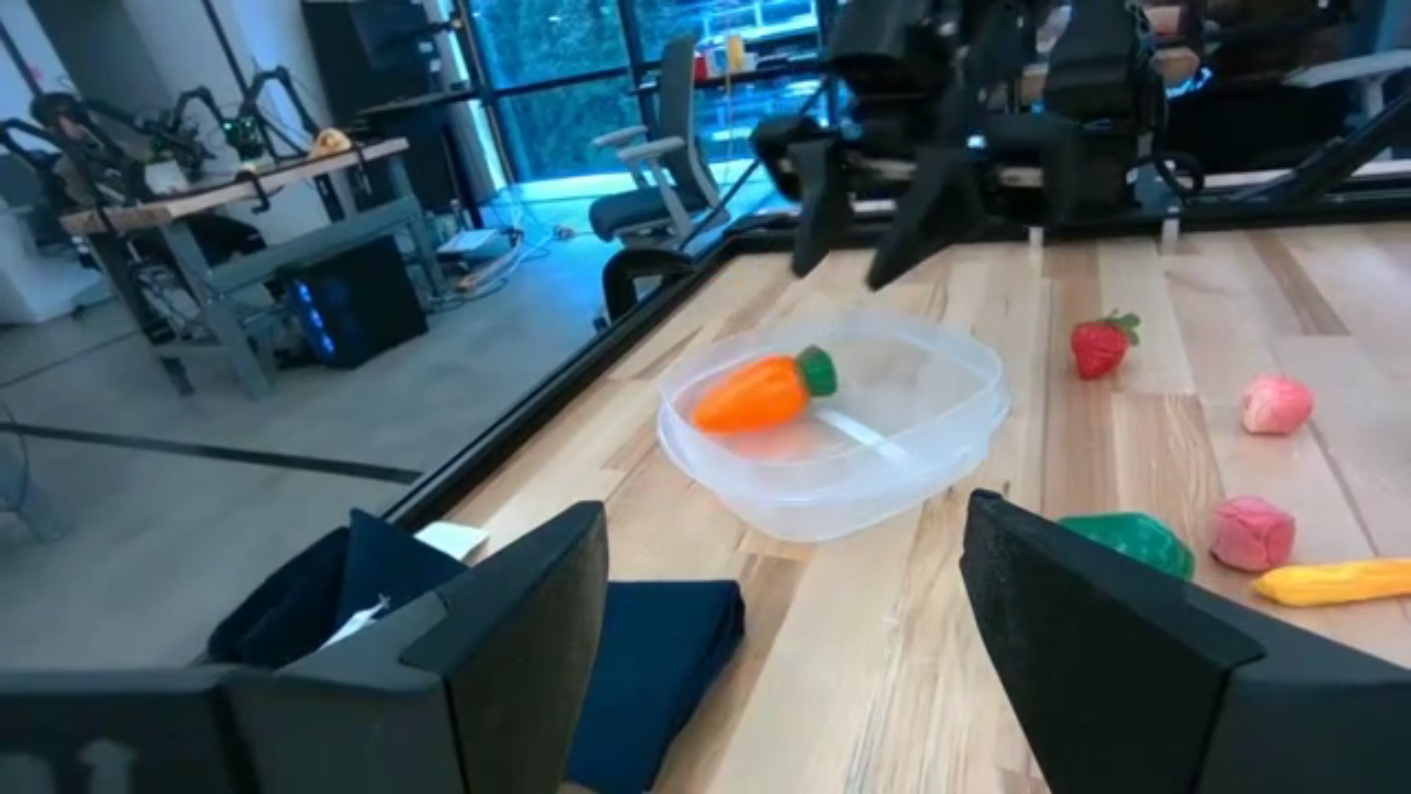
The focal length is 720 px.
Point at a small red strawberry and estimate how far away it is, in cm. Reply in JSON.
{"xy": [1105, 338], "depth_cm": 42.5}
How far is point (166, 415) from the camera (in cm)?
302.1
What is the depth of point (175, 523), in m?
2.18
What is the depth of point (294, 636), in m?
0.30
